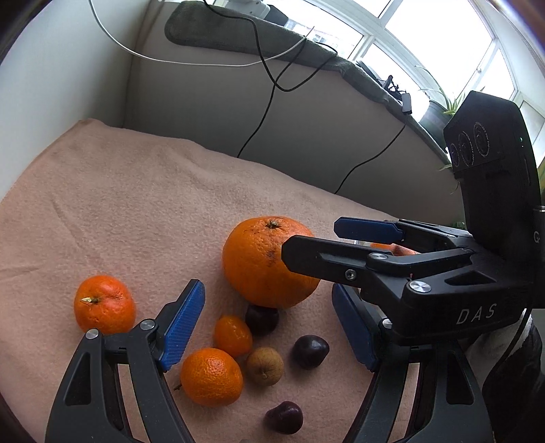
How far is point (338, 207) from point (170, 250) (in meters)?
0.229

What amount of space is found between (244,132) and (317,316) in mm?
324

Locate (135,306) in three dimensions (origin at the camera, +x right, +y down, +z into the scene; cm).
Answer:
(-8.7, 5.2, 11.0)

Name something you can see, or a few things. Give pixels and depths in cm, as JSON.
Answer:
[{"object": "brownish round fruit", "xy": [265, 365], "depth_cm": 10.7}, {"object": "pink blanket", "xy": [136, 204], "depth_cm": 15.3}, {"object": "smaller oblong orange fruit", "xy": [232, 335], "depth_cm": 11.5}, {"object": "tangerine", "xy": [211, 376], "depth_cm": 8.4}]

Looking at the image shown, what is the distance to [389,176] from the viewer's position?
1.481ft

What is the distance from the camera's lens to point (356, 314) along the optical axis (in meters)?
0.081

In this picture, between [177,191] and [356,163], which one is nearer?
[177,191]

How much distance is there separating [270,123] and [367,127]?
19.5cm

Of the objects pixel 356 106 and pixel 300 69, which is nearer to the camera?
pixel 300 69

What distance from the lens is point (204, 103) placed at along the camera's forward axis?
1.006ft

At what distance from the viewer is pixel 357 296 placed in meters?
0.093

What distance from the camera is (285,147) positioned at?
1.254 feet

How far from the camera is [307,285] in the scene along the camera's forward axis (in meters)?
0.125

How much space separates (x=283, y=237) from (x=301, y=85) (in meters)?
0.298

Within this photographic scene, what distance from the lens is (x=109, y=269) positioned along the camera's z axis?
0.114 metres

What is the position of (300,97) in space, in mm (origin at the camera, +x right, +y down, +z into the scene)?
(55, -223, 310)

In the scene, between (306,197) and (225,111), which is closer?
(306,197)

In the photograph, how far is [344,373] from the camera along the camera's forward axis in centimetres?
13.8
